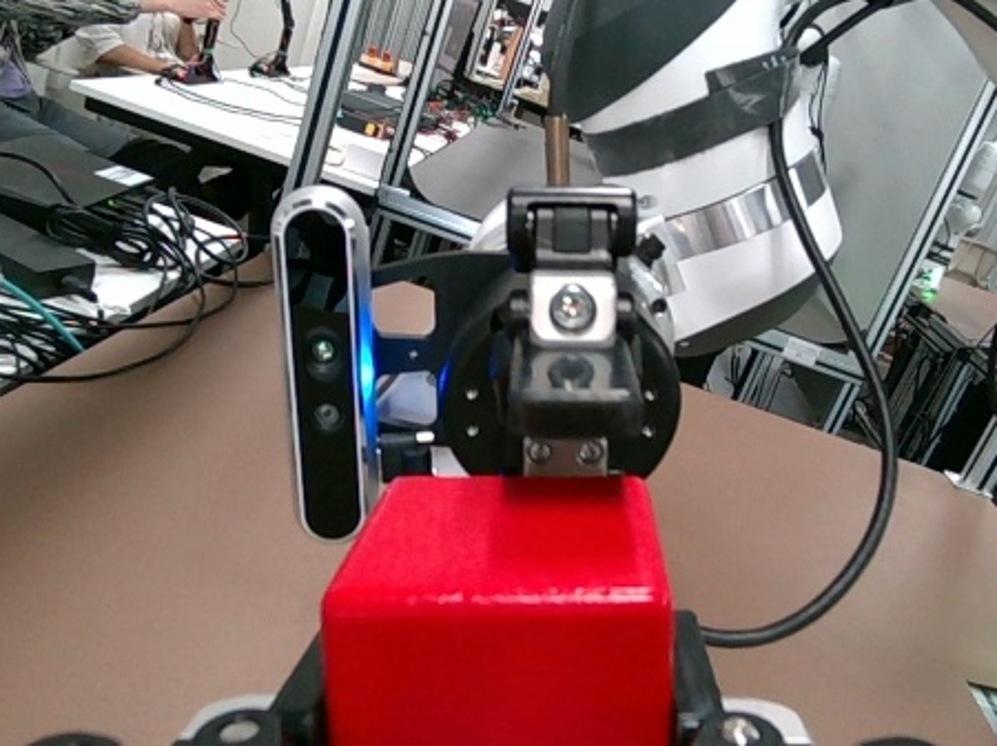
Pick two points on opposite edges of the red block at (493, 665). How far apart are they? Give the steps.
Real size: about 4.7 cm
Opposite edges: (324, 665), (670, 665)
Size in pixels = 670 - 324 = 346 px
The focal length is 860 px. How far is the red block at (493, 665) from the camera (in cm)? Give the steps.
Depth = focal length * real size / size in pixels = 860 * 4.7 / 346 = 11.7 cm
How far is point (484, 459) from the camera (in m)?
0.245
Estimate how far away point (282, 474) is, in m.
0.769
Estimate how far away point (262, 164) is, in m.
2.160
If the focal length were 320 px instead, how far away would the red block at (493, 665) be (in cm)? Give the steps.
Depth = focal length * real size / size in pixels = 320 * 4.7 / 346 = 4.3 cm
